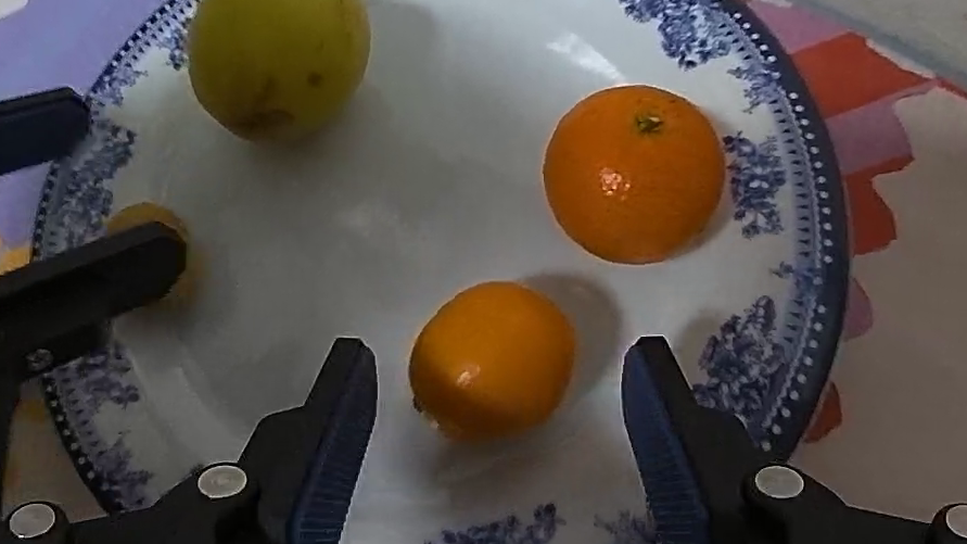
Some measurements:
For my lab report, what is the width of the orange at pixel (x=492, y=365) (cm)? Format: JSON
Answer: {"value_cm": 3.2}
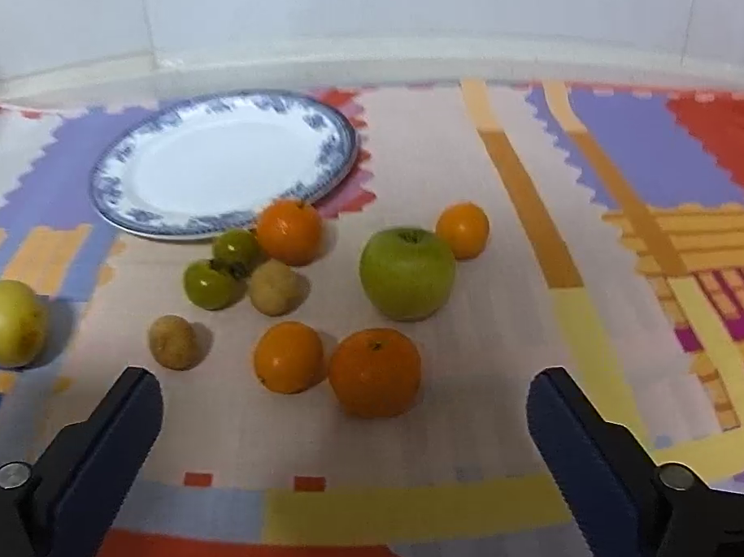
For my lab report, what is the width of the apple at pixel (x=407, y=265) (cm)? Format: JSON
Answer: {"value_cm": 4.8}
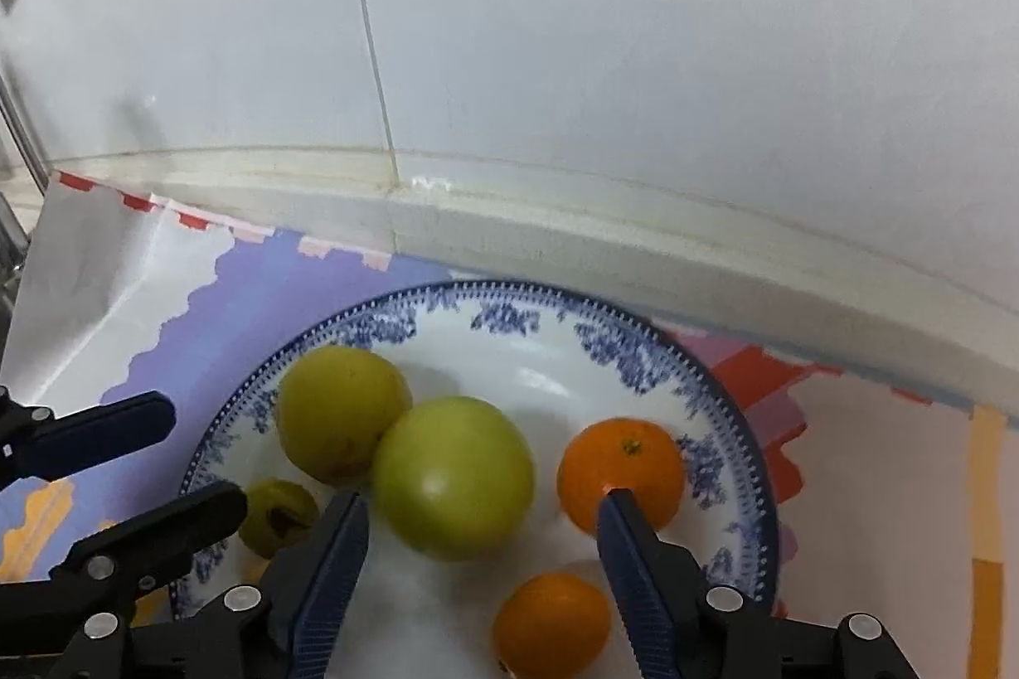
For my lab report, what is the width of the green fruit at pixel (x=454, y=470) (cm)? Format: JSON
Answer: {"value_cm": 4.6}
